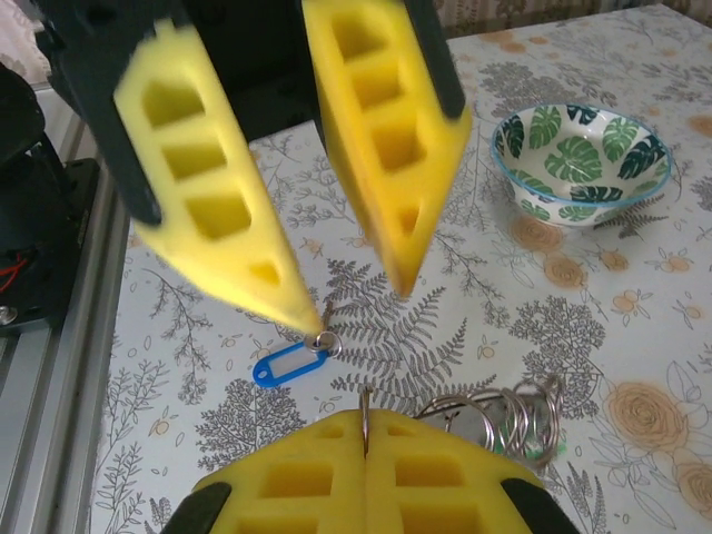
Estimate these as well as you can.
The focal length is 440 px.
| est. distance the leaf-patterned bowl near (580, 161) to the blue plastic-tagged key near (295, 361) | 28.3 cm. |
